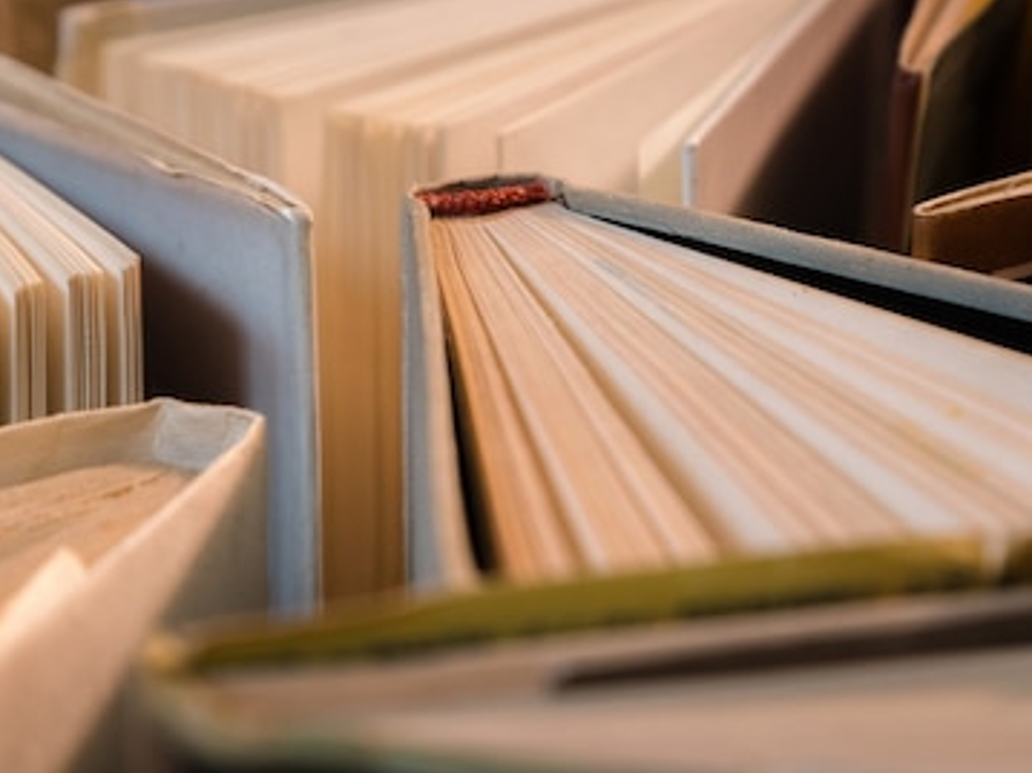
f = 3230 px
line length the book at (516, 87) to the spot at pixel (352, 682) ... 0.222 m
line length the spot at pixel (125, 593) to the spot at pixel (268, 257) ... 0.081 m
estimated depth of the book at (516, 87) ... 0.529 m
